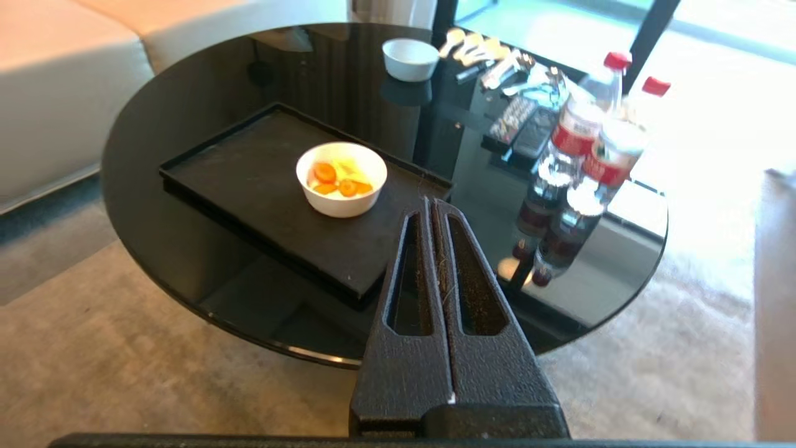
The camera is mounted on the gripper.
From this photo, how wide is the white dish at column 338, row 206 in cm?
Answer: 11.9
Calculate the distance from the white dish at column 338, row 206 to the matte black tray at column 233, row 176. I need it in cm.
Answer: 17.7
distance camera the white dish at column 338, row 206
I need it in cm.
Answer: 50.9
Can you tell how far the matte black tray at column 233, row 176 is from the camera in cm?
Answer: 56.9
